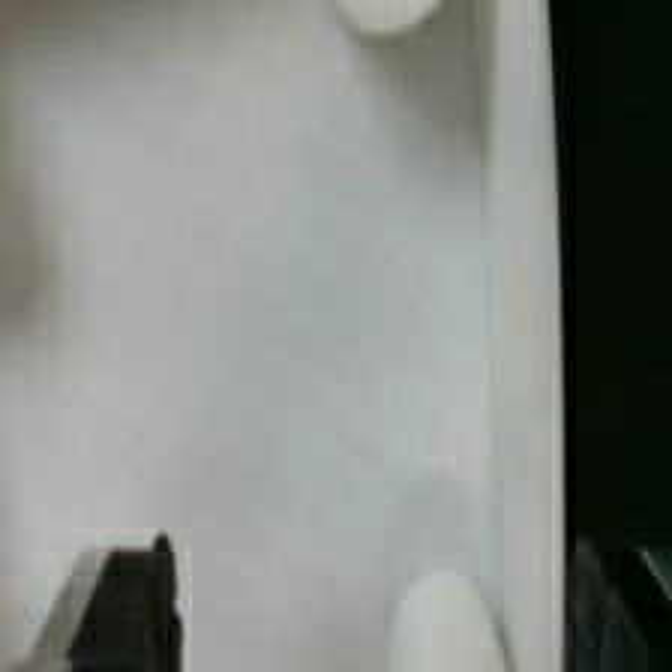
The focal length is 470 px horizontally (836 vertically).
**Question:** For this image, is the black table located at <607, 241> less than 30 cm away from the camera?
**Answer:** yes

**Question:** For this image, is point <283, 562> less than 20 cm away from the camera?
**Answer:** yes

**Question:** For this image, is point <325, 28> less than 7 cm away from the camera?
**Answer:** no

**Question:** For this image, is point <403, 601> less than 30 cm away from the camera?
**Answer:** yes

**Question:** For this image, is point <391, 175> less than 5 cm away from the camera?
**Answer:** no

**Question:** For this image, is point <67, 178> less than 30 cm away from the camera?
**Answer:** yes

